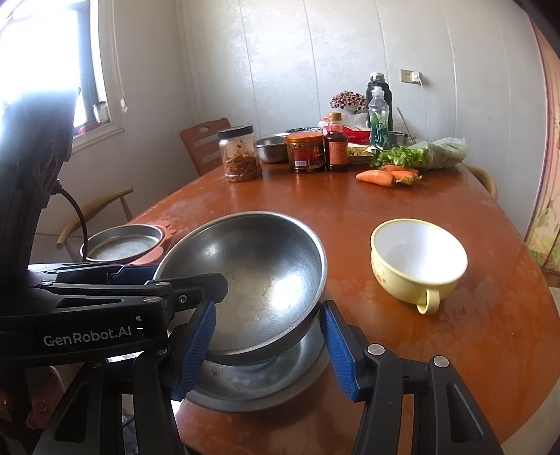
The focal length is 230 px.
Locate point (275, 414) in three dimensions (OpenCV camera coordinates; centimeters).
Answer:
(-0.1, 13.9, 13.1)

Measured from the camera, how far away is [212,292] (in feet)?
0.430

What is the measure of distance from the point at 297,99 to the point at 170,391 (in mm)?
1403

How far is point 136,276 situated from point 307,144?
1.641 feet

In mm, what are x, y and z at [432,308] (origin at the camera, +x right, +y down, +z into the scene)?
(136, 68, 160)

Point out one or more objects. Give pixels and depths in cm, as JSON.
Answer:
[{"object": "pale yellow handled cup", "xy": [418, 265], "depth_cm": 24.1}]

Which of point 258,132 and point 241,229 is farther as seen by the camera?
point 258,132

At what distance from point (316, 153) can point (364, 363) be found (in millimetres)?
546

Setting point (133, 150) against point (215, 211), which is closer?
point (215, 211)

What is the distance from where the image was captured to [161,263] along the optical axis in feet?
0.500

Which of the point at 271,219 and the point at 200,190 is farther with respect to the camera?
the point at 200,190

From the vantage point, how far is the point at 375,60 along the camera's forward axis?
90.9 centimetres

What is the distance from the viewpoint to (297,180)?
0.542 metres

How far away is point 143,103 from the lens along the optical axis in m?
1.022

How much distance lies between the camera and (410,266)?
24.4cm

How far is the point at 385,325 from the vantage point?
0.189 meters

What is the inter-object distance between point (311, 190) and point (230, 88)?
1220 mm

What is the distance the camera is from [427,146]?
1.641 ft
